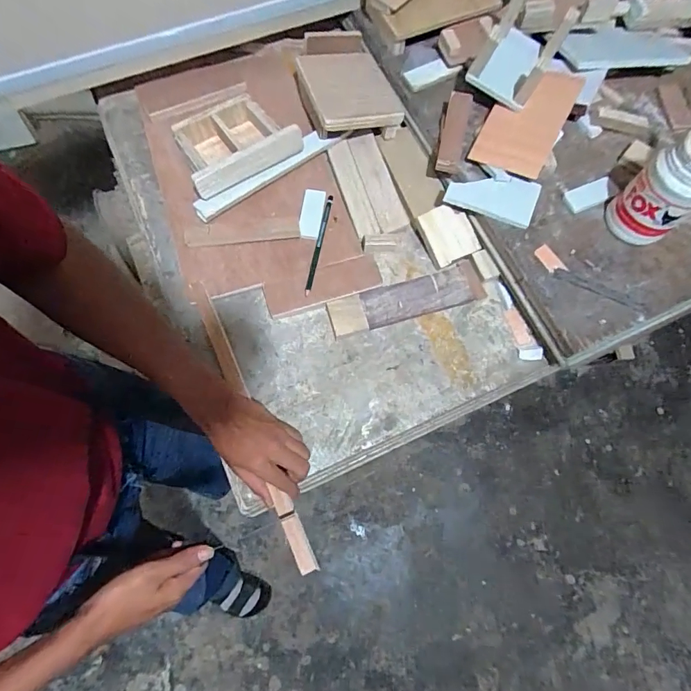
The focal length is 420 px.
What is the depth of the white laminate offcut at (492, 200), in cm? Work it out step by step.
Edge pixels: (448, 184), (533, 212)
Real span across the view ≈ 12.3 cm
Apparent span = sqrt((533 - 448)^2 + (212 - 184)^2) = 89 px
Distance = focal length * real span / apparent span = 420 * 12.3 / 89 = 58.0 cm
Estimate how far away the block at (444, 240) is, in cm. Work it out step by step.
Edge pixels: (434, 207), (460, 259)
Real span across the view ≈ 8.1 cm
Apparent span = sqrt((460 - 434)^2 + (259 - 207)^2) = 58 px
Distance = focal length * real span / apparent span = 420 * 8.1 / 58 = 58.7 cm
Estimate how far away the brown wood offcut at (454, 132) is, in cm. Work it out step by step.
Edge pixels: (461, 91), (445, 173)
Real span across the view ≈ 11.8 cm
Apparent span = sqrt((461 - 445)^2 + (173 - 91)^2) = 84 px
Distance = focal length * real span / apparent span = 420 * 11.8 / 84 = 59.0 cm
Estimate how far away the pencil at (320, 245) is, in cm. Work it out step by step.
Edge pixels: (330, 195), (307, 295)
Real span across the view ≈ 14.5 cm
Apparent span = sqrt((330 - 307)^2 + (295 - 195)^2) = 103 px
Distance = focal length * real span / apparent span = 420 * 14.5 / 103 = 59.1 cm
